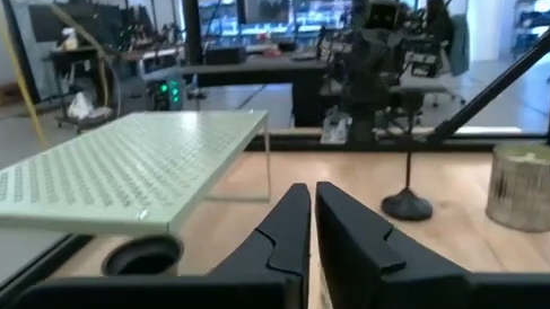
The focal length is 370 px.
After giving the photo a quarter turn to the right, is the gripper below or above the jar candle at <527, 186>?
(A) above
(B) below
(A)
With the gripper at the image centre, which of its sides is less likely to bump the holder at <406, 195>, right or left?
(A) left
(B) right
(A)
